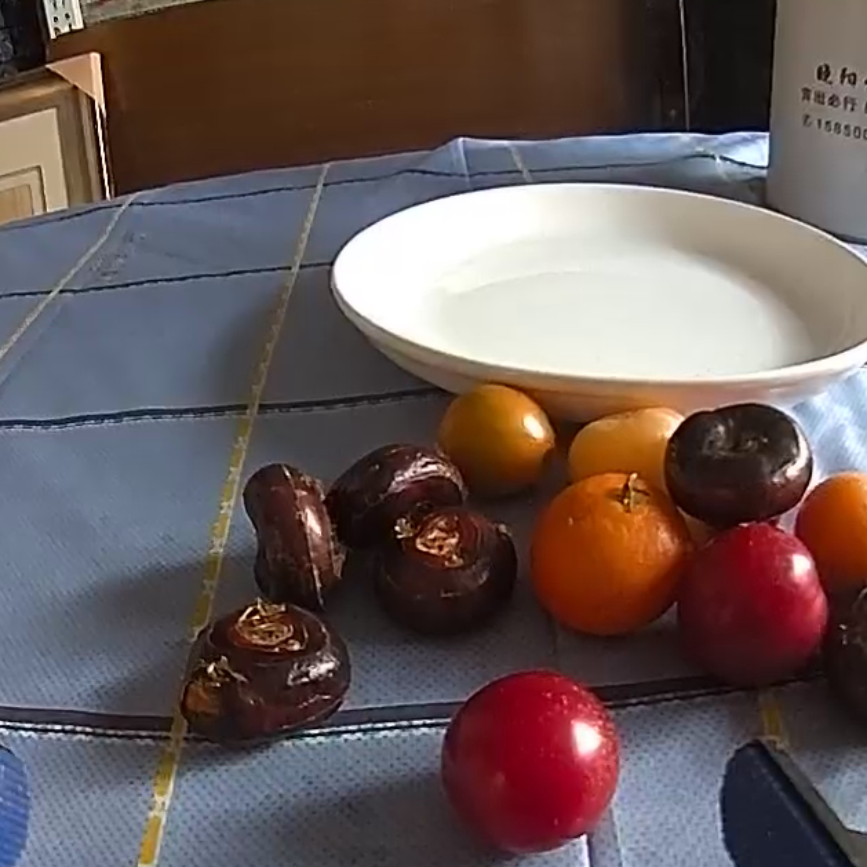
Would someone who claims the orange at (x=609, y=547) lies left of the image centre be mistaken?
(A) no
(B) yes
B

Should a person facing the camera turn right to look at the white plate at (x=603, y=299)?
(A) no
(B) yes
A

